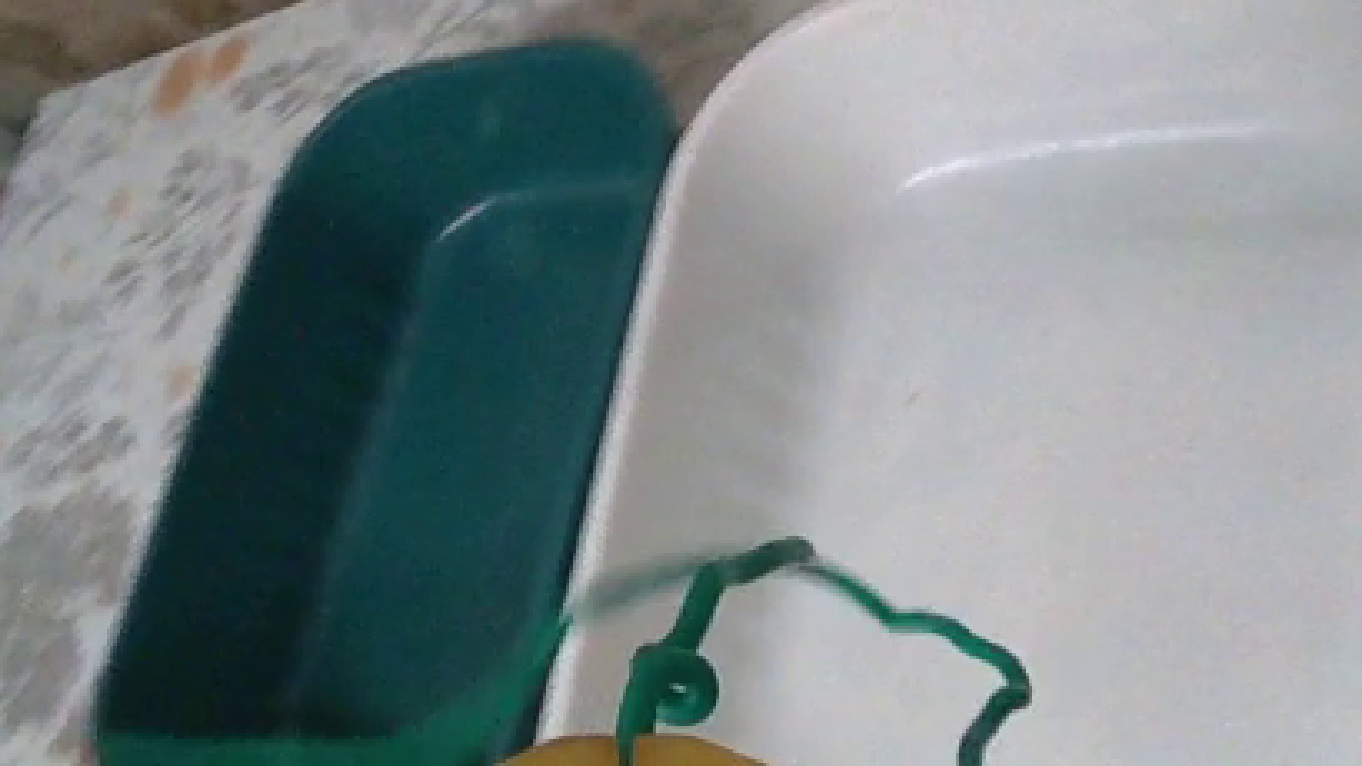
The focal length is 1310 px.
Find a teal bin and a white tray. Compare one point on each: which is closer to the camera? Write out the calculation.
Teal bin: at (367, 527), depth ≈ 42.8 cm
White tray: at (1047, 294), depth ≈ 31.3 cm
Comparison: 31.3 < 42.8
Closer to the camera: white tray
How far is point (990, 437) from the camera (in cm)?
30.7
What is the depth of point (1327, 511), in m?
0.256
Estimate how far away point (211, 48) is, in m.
0.644
